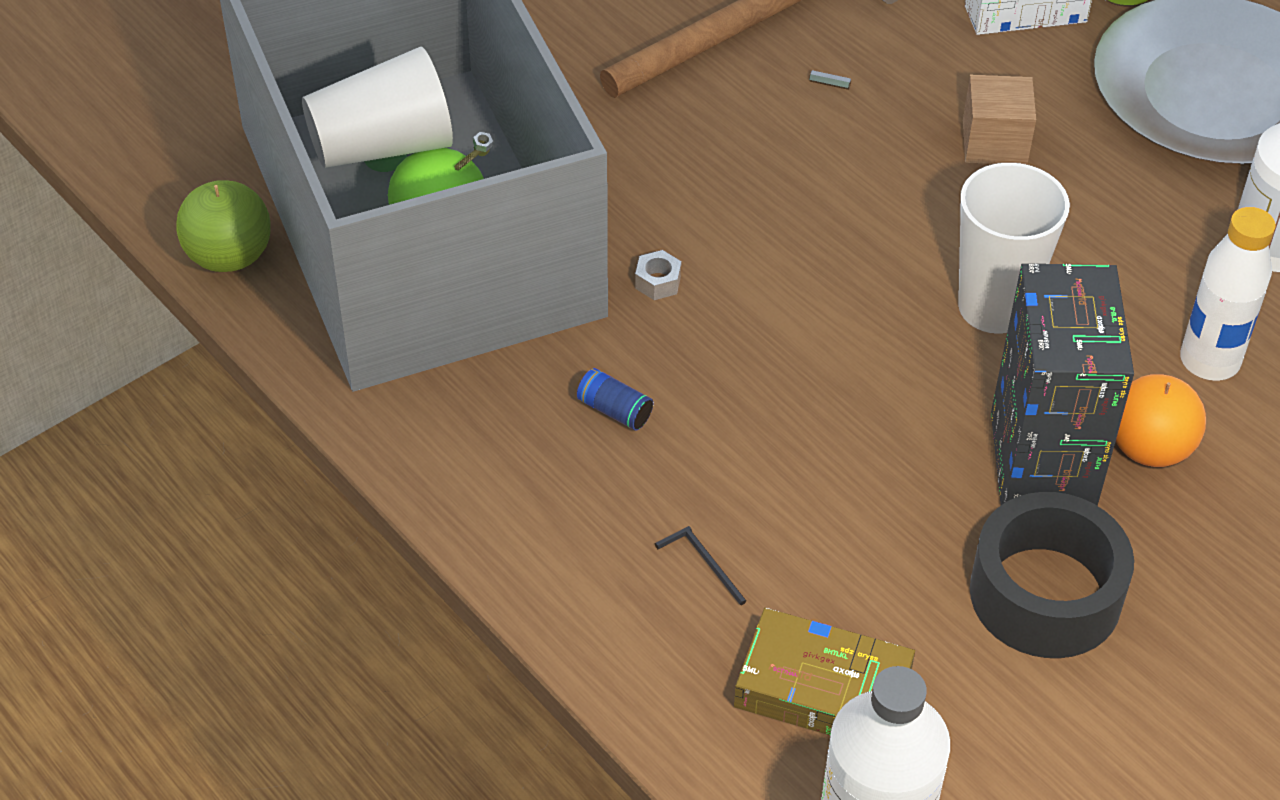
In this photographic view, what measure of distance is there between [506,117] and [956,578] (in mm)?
533

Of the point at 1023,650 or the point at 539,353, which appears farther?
the point at 539,353

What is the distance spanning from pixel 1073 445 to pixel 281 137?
0.596 metres

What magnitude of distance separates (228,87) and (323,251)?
1.113 ft

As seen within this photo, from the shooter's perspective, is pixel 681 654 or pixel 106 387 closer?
pixel 681 654

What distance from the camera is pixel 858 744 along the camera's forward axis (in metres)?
1.262

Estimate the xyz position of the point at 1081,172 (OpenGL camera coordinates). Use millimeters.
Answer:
(352, 181, -1764)

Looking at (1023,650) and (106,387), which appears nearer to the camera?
(1023,650)

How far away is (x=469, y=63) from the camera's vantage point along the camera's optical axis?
182.4cm

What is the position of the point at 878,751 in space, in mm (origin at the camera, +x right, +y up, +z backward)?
(135, -199, -1255)

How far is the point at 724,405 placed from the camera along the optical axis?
5.275 ft

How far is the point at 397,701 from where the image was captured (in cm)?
230.6

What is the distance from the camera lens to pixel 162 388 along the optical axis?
2.575 metres

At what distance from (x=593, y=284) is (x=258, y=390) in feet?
0.845

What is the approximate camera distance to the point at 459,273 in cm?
156.4

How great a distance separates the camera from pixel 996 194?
1625 millimetres

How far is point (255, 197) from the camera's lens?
65.51 inches
